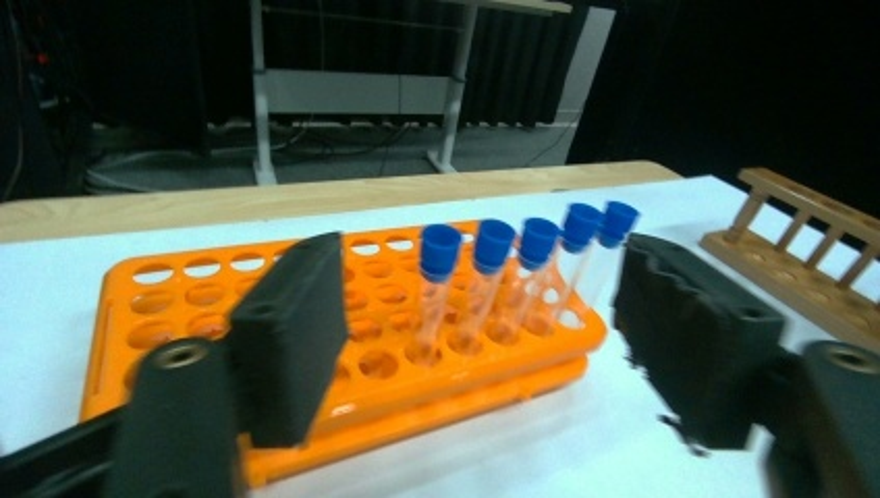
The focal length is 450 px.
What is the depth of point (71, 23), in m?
1.456
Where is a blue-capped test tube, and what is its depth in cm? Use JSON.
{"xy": [524, 285], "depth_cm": 20.4}
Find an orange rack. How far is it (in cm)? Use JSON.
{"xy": [173, 295], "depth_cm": 21.8}
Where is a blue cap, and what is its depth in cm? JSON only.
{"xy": [441, 237], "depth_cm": 17.9}
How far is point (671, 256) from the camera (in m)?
0.086
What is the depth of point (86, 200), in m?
0.384
